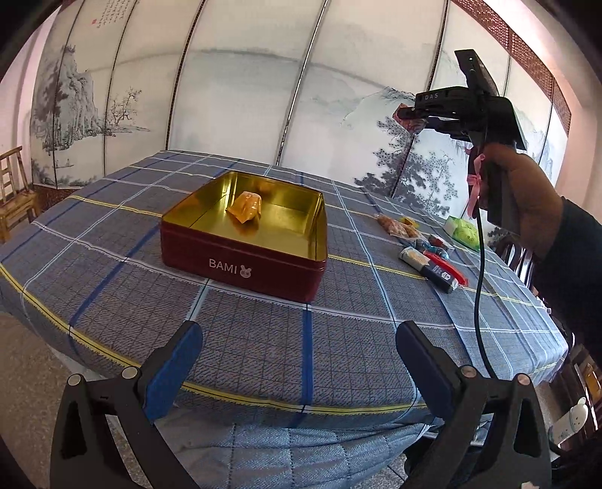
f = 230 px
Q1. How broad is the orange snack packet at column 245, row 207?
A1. approximately 0.049 m

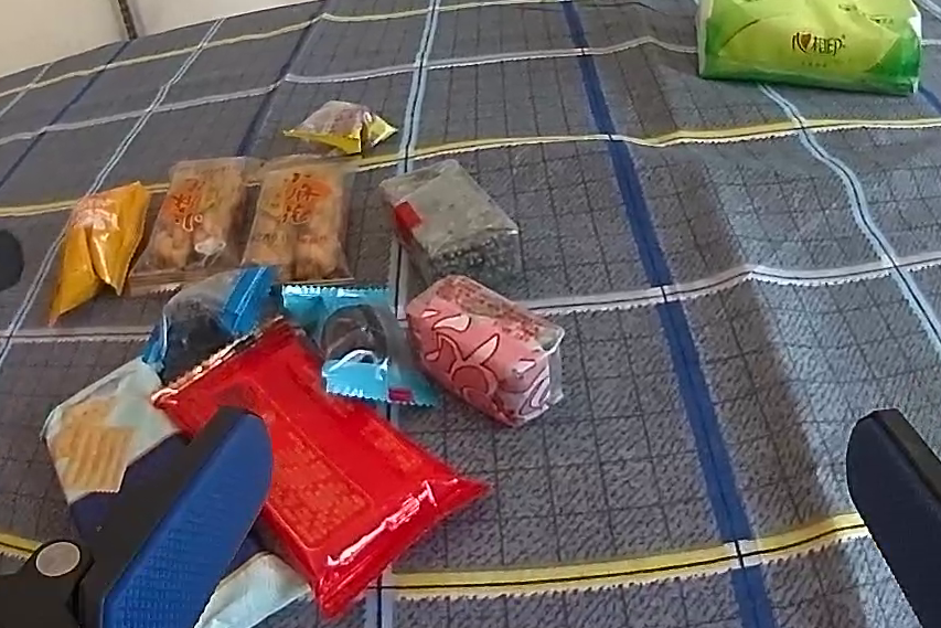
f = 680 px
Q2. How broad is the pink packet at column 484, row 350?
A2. approximately 0.036 m

